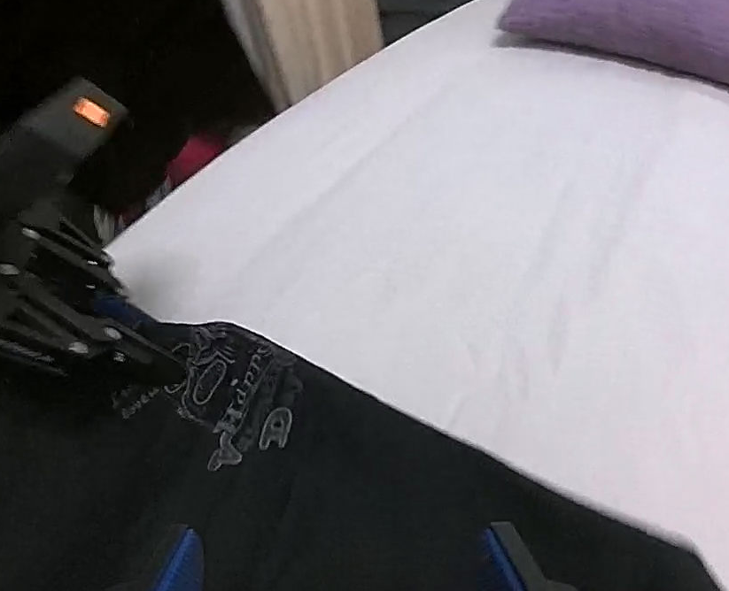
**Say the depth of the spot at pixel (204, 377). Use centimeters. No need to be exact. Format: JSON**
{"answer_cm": 23}

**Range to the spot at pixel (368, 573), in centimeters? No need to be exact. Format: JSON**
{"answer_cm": 17}

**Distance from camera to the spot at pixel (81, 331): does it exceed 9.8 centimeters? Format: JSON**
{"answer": true}

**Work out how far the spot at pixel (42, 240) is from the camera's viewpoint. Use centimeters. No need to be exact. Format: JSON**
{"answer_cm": 21}

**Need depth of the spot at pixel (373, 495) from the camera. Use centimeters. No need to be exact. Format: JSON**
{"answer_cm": 19}

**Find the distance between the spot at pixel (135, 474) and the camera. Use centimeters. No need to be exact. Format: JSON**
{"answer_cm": 20}

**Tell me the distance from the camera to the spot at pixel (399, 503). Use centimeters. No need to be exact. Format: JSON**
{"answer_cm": 19}

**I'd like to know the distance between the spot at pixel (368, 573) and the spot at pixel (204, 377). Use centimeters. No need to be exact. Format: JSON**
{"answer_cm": 11}

